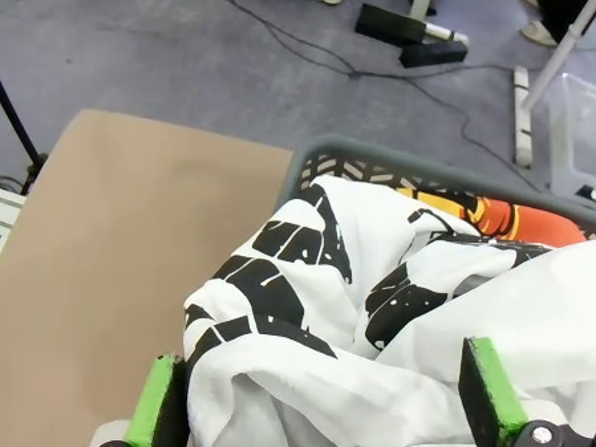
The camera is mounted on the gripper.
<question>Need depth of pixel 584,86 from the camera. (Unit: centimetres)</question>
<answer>161cm</answer>
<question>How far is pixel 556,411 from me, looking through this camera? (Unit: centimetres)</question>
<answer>13cm</answer>
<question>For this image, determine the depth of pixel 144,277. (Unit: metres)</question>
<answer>0.37m</answer>
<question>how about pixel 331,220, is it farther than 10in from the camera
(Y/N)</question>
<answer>N</answer>
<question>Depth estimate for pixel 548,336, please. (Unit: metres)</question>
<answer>0.13m</answer>
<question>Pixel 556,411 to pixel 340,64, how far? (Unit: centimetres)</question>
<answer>172cm</answer>
